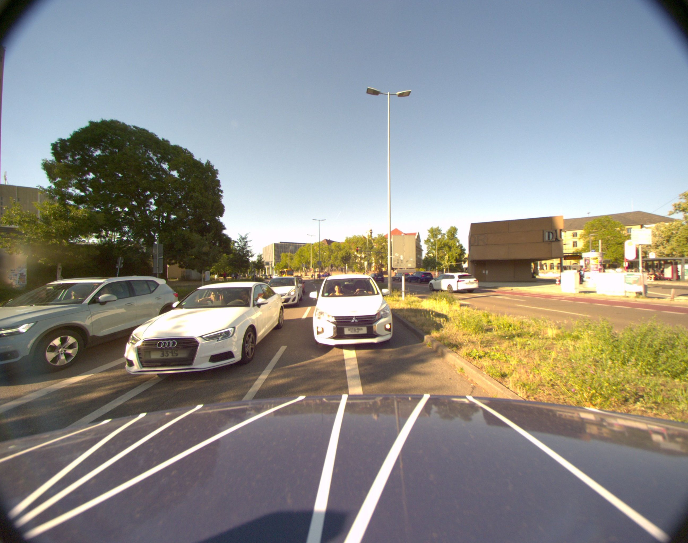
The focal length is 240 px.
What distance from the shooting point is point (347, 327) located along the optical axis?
452 centimetres

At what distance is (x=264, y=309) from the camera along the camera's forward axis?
5.01 meters

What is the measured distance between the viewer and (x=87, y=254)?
35.1 ft

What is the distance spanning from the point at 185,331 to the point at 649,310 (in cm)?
1538

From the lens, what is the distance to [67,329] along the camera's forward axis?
433 cm

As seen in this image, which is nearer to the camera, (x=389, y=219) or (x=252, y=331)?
(x=252, y=331)

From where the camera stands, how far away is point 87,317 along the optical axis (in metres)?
4.74

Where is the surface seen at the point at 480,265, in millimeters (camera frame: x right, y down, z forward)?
(18735, -1201, 33525)

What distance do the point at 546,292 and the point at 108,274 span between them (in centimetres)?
4849

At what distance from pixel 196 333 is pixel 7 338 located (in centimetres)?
287

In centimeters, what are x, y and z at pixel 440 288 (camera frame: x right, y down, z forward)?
(734, 112, 1859)

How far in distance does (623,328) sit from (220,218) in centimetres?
4116

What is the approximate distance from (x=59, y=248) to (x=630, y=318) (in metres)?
21.3

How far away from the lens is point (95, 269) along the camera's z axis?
1150 inches

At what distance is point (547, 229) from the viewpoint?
89.9 feet

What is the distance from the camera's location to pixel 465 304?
1231cm

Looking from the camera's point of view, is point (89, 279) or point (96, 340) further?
point (89, 279)

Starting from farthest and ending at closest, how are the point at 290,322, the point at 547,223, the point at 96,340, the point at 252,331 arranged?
1. the point at 547,223
2. the point at 290,322
3. the point at 96,340
4. the point at 252,331

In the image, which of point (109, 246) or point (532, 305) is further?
point (109, 246)

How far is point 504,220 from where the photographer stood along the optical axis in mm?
29091

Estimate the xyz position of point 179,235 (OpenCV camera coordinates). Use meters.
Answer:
(-17.91, -4.12, 26.04)

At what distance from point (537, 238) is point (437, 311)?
2702 cm

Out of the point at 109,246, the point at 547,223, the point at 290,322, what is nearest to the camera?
the point at 290,322
